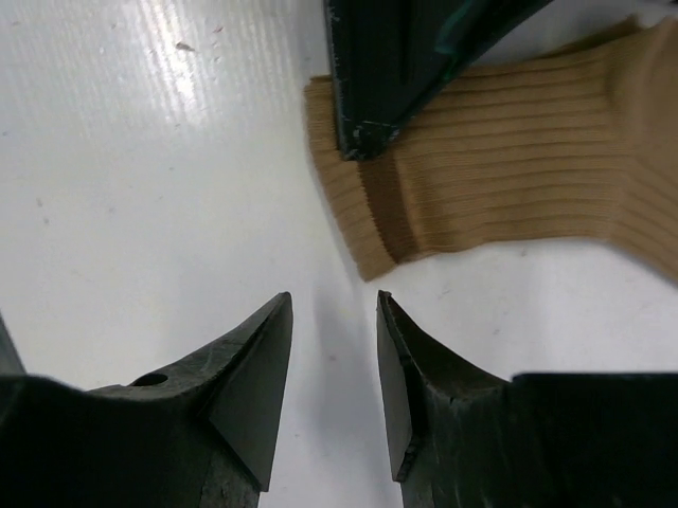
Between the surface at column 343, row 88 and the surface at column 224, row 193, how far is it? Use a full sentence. Measured in 3D, the distance from the surface at column 224, row 193 to the surface at column 343, row 88 is 72 millimetres.
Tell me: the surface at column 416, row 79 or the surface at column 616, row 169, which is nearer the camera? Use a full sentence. Weighing the surface at column 416, row 79 against the surface at column 616, row 169 for camera distance, the nearer is the surface at column 416, row 79.
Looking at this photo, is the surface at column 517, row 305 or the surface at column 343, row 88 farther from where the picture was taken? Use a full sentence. Of the pair the surface at column 517, row 305 and the surface at column 343, row 88, the one farther out is the surface at column 517, row 305.
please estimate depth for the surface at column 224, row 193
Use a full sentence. The range from the camera to the surface at column 224, row 193 is 177 millimetres.
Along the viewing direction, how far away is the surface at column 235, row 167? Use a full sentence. From where the picture was taken, the surface at column 235, row 167 is about 175 millimetres away.
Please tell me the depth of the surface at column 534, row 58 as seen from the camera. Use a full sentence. The surface at column 534, row 58 appears at a camera distance of 174 millimetres.
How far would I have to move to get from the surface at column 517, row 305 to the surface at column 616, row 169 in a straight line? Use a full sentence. The distance separating the surface at column 517, row 305 and the surface at column 616, row 169 is roughly 75 millimetres.
